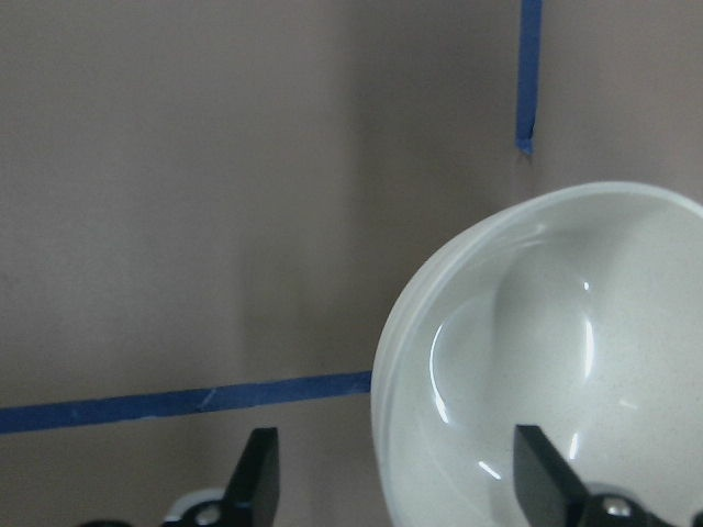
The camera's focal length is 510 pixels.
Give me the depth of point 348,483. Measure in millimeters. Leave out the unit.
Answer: 223
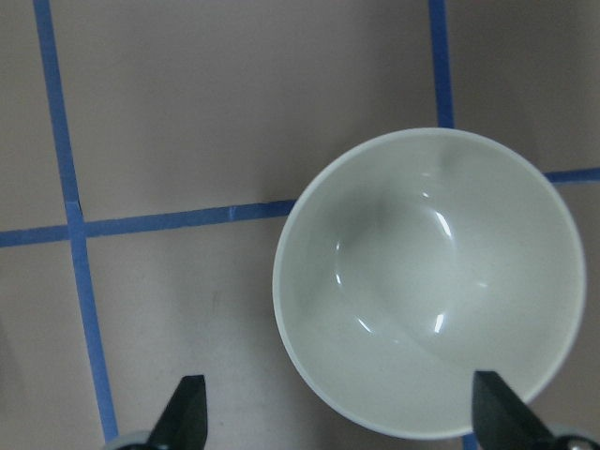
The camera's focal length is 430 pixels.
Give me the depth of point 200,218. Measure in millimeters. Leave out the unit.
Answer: 248
